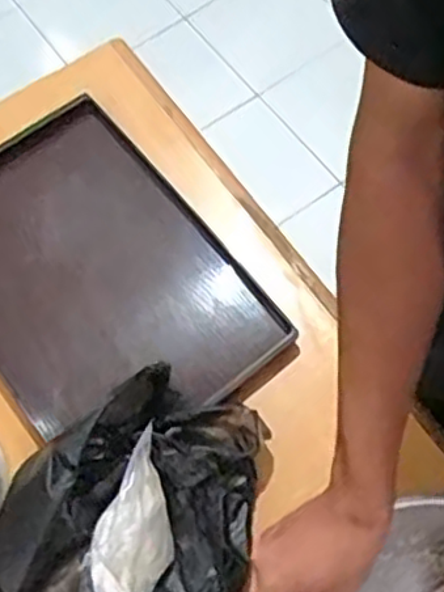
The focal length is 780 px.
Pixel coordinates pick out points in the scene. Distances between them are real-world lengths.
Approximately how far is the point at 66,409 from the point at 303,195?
3.177 ft

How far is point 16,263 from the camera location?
78.3 centimetres

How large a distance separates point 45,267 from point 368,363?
0.403 meters

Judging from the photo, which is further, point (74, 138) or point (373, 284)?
point (74, 138)

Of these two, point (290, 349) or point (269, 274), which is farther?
point (269, 274)

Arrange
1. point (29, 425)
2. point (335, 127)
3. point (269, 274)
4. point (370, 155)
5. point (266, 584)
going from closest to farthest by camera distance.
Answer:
point (370, 155), point (266, 584), point (29, 425), point (269, 274), point (335, 127)

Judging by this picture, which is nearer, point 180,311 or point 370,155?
point 370,155

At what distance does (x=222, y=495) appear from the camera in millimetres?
660

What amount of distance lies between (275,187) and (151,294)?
2.834 feet

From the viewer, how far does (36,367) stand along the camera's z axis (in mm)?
732

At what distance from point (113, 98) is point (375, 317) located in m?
0.530

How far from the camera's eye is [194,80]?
1791mm

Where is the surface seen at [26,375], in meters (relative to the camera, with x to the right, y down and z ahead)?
(-0.176, 0.071, 0.727)

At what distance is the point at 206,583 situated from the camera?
643mm

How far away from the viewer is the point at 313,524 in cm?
54.4

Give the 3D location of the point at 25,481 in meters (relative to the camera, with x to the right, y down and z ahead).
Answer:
(-0.158, 0.149, 0.652)

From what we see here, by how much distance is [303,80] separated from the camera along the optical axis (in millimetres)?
1705

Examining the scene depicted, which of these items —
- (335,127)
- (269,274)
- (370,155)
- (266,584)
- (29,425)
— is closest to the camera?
(370,155)

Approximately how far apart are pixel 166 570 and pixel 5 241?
13.99 inches

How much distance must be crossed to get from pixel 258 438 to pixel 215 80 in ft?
4.221

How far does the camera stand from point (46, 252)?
2.595ft

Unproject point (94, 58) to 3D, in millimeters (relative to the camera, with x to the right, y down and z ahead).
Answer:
(-149, -281, 918)

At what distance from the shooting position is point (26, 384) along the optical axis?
2.373 ft
